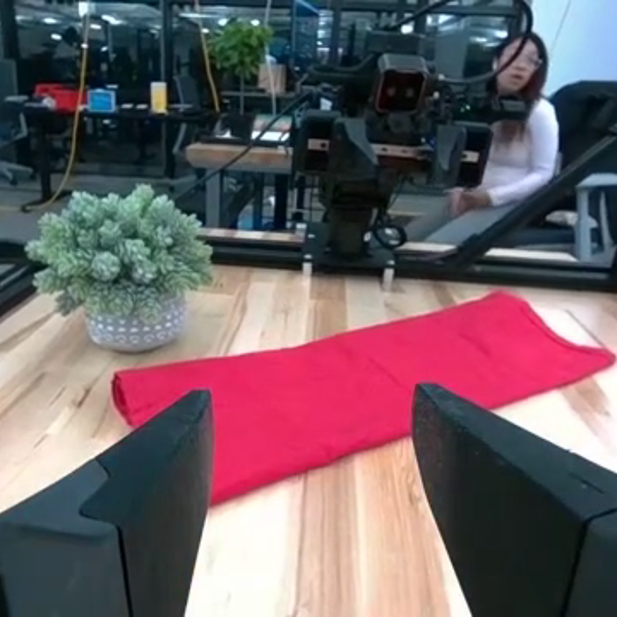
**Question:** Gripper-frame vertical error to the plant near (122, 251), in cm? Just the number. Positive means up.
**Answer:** -5.0

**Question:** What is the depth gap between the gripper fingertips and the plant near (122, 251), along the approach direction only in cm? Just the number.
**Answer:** 34.3

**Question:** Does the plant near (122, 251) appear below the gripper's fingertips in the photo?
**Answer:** no

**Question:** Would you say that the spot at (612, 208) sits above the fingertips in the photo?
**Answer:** yes

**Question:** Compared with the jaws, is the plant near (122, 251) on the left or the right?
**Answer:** left

